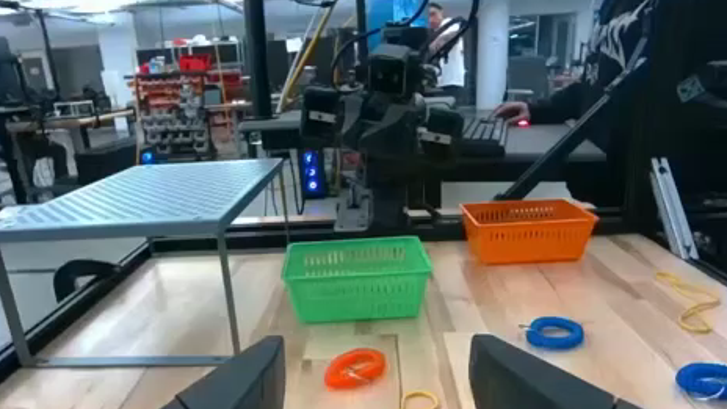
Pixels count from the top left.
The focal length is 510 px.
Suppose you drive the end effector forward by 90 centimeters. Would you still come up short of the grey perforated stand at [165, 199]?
Nope.
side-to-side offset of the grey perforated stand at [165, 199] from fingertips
Left 175 millimeters.
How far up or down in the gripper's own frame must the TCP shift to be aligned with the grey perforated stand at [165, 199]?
Down 52 millimeters.
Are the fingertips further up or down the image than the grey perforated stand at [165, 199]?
Down.
